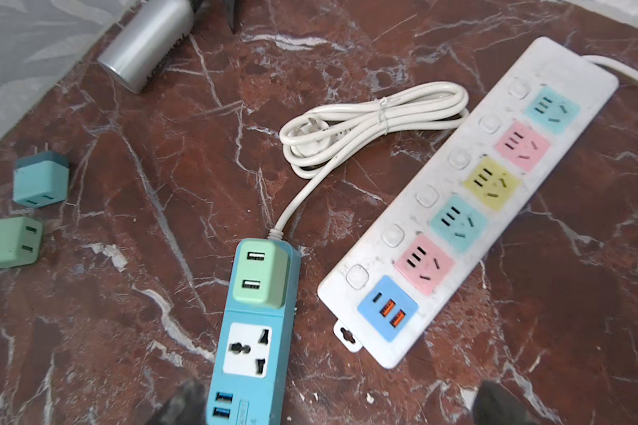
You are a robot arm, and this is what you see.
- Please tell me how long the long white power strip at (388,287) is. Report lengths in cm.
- 31.3 cm
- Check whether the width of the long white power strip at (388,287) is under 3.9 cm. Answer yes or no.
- no
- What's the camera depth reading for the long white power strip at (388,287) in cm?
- 27.1 cm
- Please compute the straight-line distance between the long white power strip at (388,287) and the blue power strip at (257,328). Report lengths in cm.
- 10.6 cm
